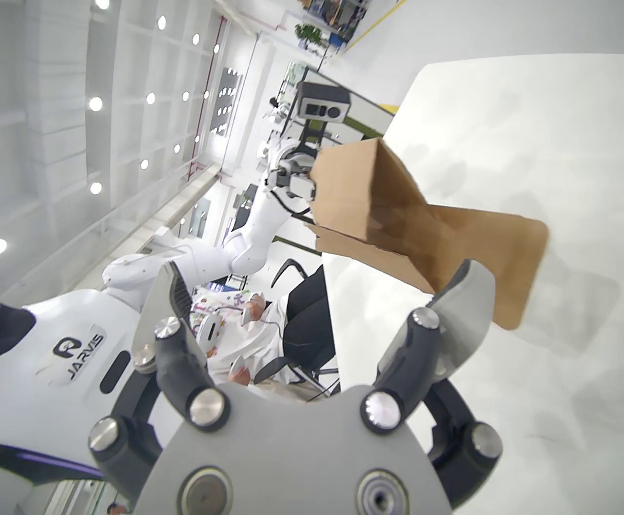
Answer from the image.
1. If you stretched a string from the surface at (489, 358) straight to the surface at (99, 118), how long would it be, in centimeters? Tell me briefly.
The surface at (489, 358) and the surface at (99, 118) sit about 588.8 centimeters from each other.
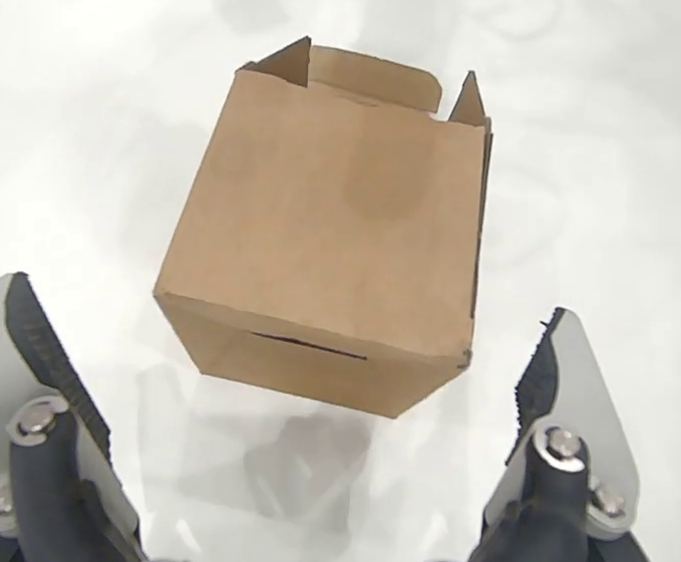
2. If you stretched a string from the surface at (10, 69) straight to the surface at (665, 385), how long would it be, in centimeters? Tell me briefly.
The surface at (10, 69) and the surface at (665, 385) sit about 35.6 centimeters from each other.
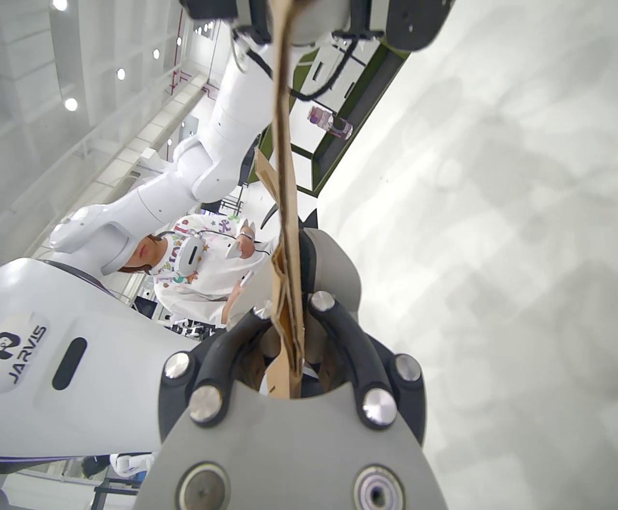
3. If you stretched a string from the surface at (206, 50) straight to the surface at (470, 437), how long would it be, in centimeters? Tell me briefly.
The surface at (206, 50) and the surface at (470, 437) sit about 749.8 centimeters from each other.
